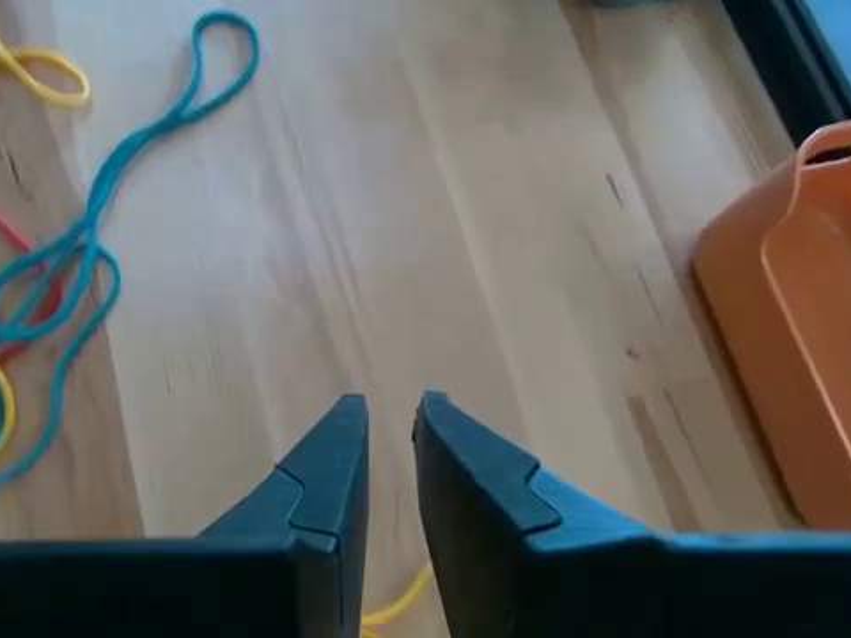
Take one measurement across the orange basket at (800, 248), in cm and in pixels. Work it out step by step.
Physical span ≈ 13.0 cm
Edges: (797, 151), (797, 509)
Span in pixels = 509 - 151 = 358 px
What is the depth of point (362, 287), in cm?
21.0
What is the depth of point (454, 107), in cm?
24.1
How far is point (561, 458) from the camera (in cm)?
20.7
